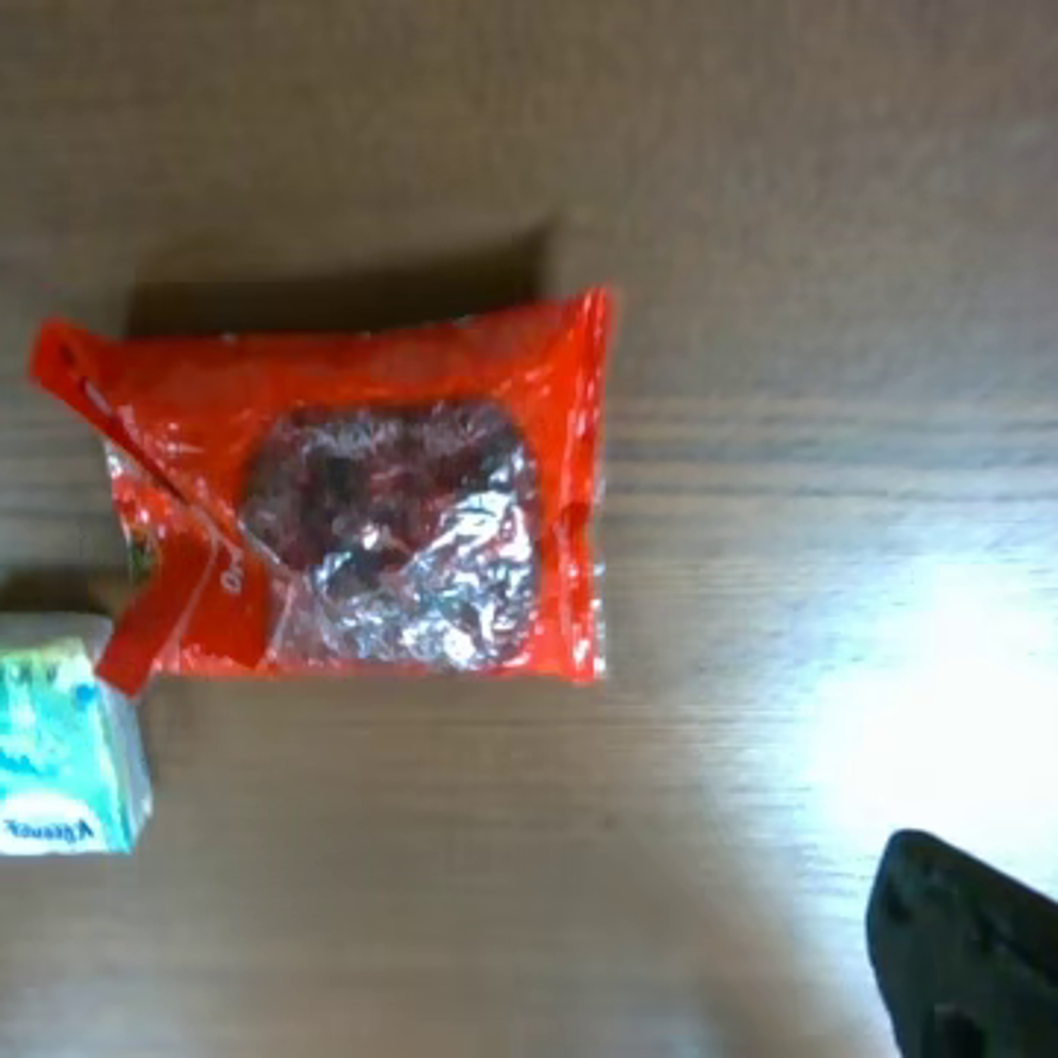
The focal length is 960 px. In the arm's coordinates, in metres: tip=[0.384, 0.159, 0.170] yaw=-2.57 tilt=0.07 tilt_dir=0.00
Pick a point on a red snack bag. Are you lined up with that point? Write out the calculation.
Red snack bag: pixel (354, 471)
Spot straight below the gripper: (450, 443)
Offset right in the picture ≈ -0.023 m
Offset up in the picture ≈ -0.009 m
Picture right, in the arm's axes = (cos(yaw), sin(yaw)) = (cos(-2.57), sin(-2.57)) = (-0.841, -0.541)
Picture up, in the arm's axes = (-sin(yaw), cos(yaw)) = (0.541, -0.841)
Move = offset right × picture right + offset up × picture up = -0.023 × (-0.841, -0.541) + (-0.009) × (0.541, -0.841) = (0.014, 0.020) m
Target = tip + move = (0.384, 0.159) + (0.014, 0.020) = (0.398, 0.179) m
Distance to move = √(0.014² + 0.020²) = 0.024 m
Lined up (within 0.02 m)? 0.024 ≥ 0.02, so no
